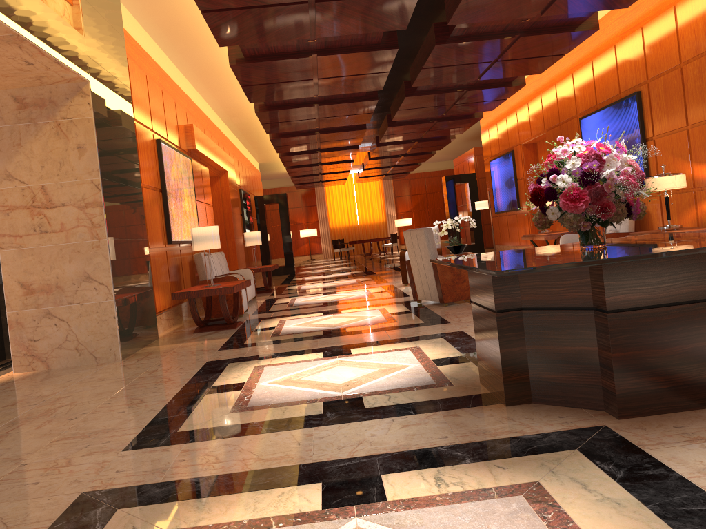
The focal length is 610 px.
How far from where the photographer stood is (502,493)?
2.15 m

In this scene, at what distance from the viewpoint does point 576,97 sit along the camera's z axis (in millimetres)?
10920

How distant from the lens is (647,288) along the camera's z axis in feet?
9.08

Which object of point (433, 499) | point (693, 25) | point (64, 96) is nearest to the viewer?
point (433, 499)

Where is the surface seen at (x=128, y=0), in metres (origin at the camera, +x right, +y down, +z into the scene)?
(-2.79, -2.98, 7.58)

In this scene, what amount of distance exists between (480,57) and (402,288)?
381 cm

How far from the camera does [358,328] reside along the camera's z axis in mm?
6308

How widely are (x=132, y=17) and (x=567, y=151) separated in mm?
6761

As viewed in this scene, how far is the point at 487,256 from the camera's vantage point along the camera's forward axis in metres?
3.72

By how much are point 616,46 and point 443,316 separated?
5.63 m

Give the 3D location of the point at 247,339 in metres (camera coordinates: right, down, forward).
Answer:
(-1.11, 1.05, 6.41)

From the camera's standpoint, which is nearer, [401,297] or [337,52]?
[337,52]

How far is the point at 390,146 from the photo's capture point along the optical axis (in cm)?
1668

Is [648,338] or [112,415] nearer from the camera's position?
[648,338]

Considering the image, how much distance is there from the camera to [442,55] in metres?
8.35

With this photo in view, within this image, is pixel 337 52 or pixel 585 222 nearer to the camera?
pixel 585 222

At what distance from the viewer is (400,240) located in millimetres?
30500

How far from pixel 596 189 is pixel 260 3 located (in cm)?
398

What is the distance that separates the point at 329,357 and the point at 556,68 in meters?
9.00

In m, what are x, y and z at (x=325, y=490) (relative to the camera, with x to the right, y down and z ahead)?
(-0.11, 0.96, 2.34)

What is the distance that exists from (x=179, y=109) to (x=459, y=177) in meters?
10.8

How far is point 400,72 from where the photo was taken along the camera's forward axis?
12443 millimetres

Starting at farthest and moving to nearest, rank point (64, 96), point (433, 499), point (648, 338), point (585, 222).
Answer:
point (64, 96) → point (585, 222) → point (648, 338) → point (433, 499)
